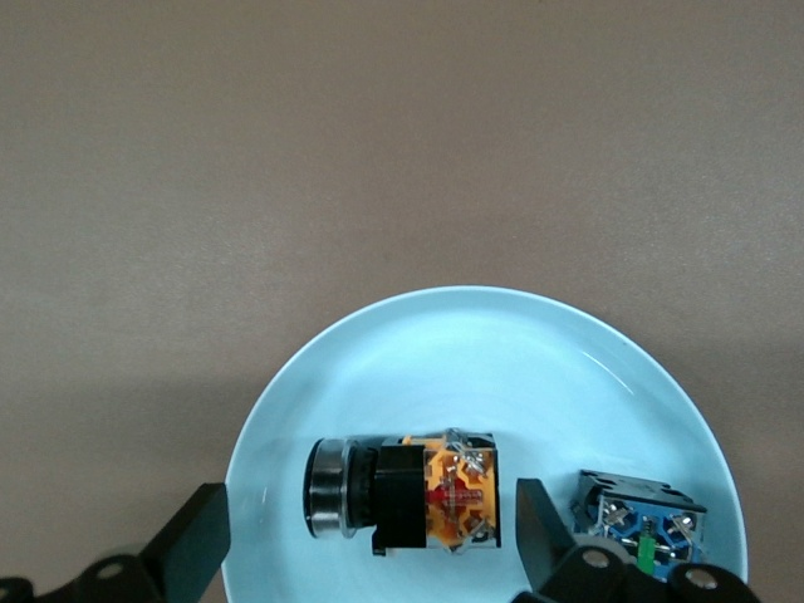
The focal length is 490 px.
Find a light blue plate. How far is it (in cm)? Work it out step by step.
Pixel: (515, 364)
Opposite edges: (236, 444), (717, 444)
Size in pixels = 717 - 236 = 481 px
Physical size ≈ 16.9 cm
Distance from the camera = focal length × physical size / size in pixels = 490 × 16.9 / 481 = 17.2 cm
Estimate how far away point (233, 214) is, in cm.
20.9
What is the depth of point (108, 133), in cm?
21.9
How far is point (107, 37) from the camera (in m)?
0.221
